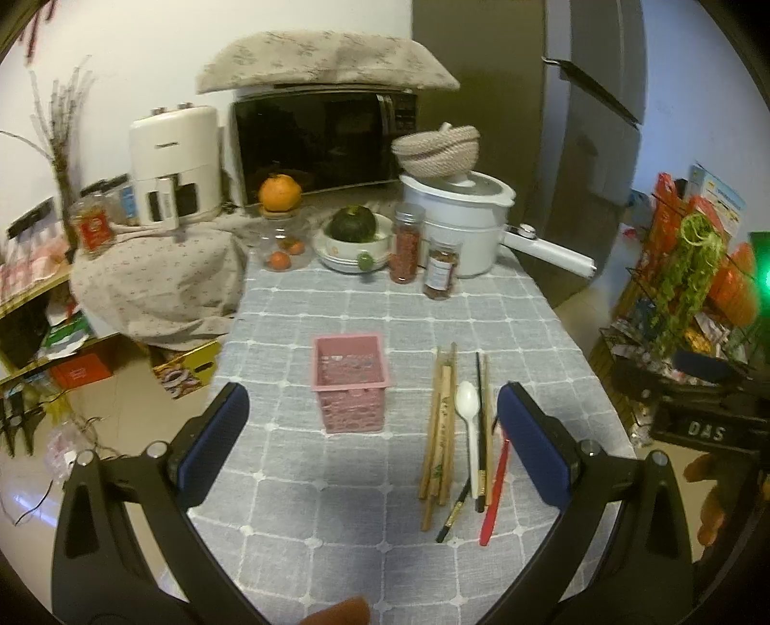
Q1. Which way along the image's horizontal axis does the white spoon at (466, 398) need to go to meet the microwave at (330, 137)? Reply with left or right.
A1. Left.

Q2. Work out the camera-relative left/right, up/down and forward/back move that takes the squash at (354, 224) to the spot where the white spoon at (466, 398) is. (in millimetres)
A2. Right 159 millimeters, down 279 millimeters, back 205 millimeters.

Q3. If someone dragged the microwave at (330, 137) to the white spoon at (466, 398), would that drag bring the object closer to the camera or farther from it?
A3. Closer.

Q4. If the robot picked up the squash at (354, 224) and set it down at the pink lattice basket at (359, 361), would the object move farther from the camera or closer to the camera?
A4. Closer.

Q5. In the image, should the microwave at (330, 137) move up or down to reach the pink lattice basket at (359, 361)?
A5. Down.

